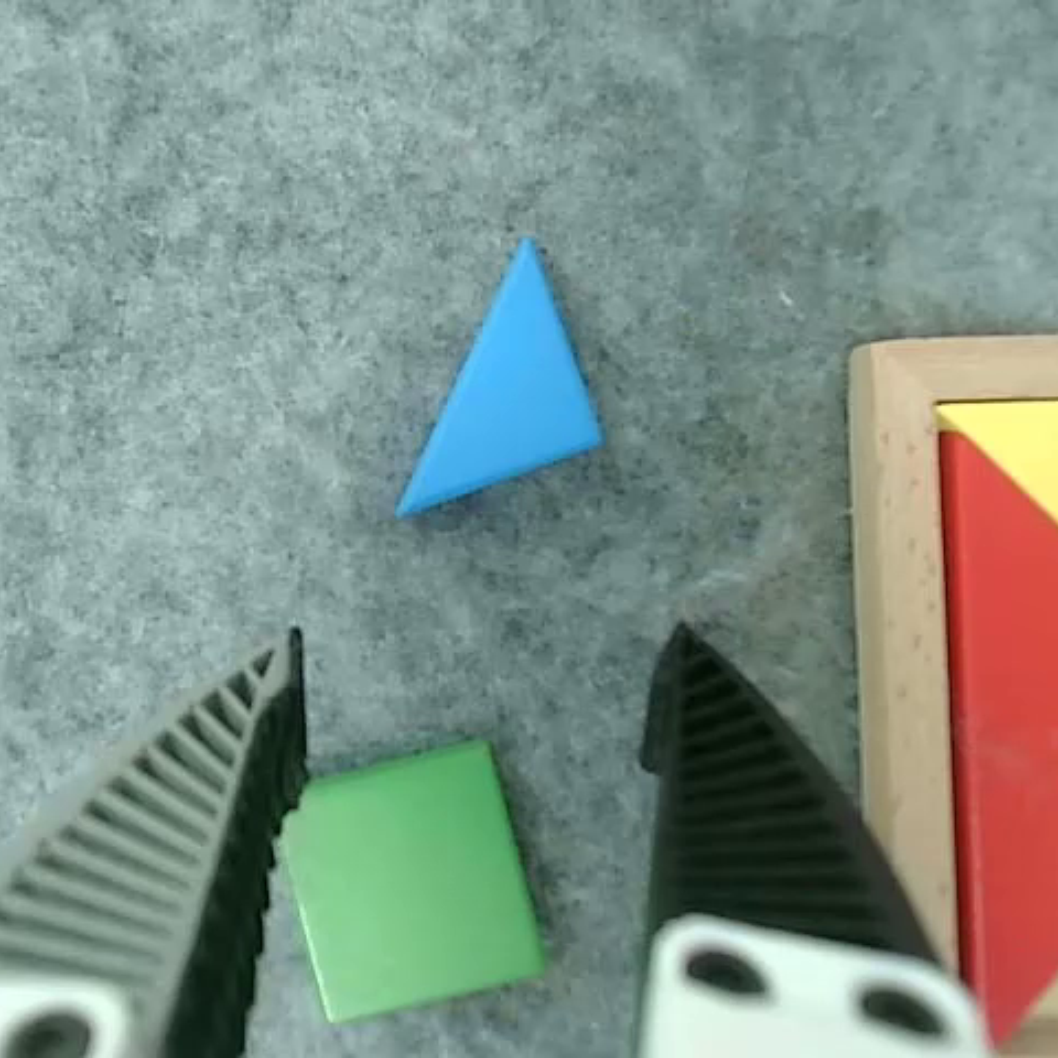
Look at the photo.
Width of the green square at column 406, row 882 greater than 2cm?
yes

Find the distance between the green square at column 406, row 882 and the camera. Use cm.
15.3cm

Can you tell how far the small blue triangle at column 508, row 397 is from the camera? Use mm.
152mm

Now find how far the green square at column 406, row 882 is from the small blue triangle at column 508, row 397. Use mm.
76mm

